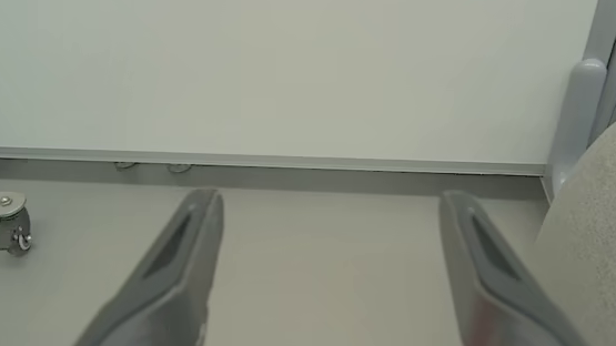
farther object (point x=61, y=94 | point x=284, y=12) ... Point x=61, y=94.
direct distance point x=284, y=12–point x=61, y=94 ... 34.2 cm.
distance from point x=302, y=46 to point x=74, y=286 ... 42.5 cm.
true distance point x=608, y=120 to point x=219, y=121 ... 50.3 cm.
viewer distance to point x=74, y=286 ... 70.8 cm.
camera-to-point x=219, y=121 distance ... 75.1 cm.
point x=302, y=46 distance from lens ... 66.7 cm.
